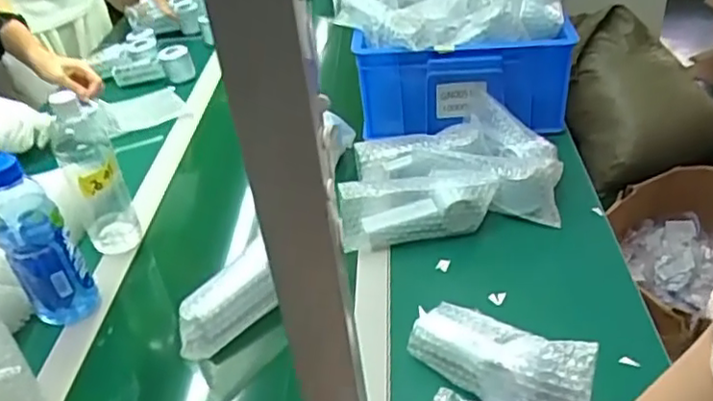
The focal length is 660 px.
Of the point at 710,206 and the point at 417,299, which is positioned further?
the point at 710,206

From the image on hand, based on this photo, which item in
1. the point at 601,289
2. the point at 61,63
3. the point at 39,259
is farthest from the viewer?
the point at 61,63

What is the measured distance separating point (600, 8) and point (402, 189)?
56.98 inches

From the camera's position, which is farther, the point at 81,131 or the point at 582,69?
the point at 582,69

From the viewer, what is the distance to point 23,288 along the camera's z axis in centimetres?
78.3

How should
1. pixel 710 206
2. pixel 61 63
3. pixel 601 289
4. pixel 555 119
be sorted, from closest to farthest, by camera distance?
pixel 601 289
pixel 555 119
pixel 61 63
pixel 710 206

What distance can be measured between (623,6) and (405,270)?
1.556 m

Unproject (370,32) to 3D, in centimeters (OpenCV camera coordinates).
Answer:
(2.3, -25.7, 101.9)

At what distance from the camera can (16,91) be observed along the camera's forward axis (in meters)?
1.462

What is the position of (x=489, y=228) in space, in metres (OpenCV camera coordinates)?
(0.177, 0.037, 0.859)

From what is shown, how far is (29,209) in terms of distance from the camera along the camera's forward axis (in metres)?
0.777

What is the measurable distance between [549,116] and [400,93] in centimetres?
23.8

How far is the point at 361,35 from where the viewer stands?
40.06 inches

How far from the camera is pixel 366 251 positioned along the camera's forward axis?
854 mm

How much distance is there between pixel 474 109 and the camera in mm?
1037

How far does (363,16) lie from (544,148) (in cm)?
36.2

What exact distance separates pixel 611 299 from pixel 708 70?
74.87 inches

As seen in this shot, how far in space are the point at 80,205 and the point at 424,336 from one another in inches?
19.29

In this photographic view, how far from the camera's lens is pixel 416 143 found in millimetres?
936

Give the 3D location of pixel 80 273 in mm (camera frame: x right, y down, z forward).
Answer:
(-333, 89, 824)

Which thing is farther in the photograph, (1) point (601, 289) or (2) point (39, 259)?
(1) point (601, 289)

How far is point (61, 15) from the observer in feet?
4.745

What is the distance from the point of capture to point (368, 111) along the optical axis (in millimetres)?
1117
